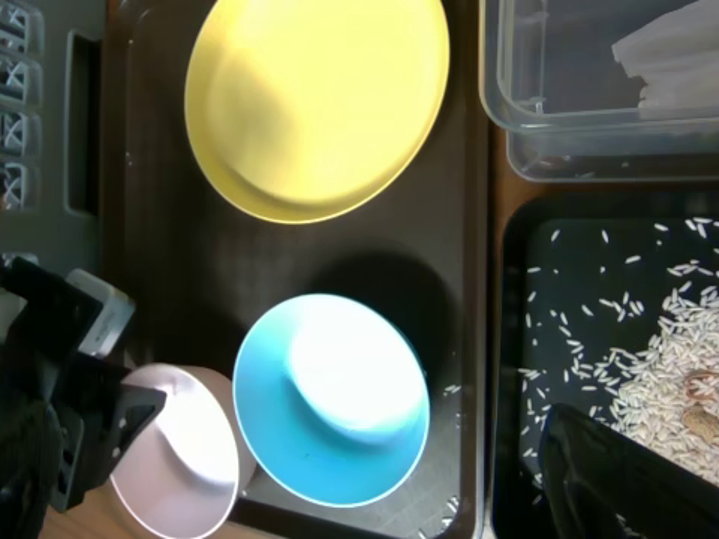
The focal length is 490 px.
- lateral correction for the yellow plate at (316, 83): Right.
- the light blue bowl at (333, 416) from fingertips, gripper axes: 2.5 centimetres to the right, 15.2 centimetres down and 17.9 centimetres forward.
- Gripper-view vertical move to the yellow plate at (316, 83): Up.
